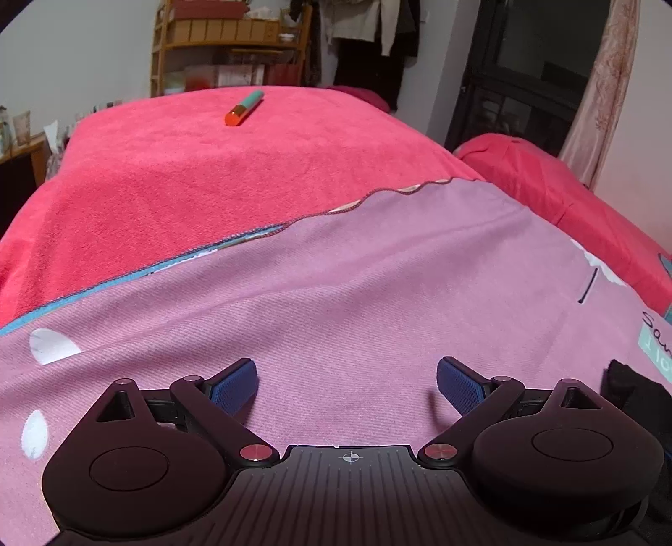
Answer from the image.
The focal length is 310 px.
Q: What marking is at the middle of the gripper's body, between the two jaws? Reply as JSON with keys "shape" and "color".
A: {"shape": "small quartered circle with crosshair ticks", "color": "white"}
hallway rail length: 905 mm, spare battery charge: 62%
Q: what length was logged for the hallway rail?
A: The hallway rail is logged at 905 mm.
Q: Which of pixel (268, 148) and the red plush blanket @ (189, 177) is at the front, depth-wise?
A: The red plush blanket @ (189, 177)
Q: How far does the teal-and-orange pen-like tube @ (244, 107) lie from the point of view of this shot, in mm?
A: 273 mm
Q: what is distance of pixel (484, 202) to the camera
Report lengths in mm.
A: 350 mm
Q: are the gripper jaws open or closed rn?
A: Wide open
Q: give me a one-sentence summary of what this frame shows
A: A two-jawed black gripper with blue pads faces a bed covered in pinkish-red and mauve fabric, with a small teal-and-orange tube lying on top and a shelf and hanging clothes behind.
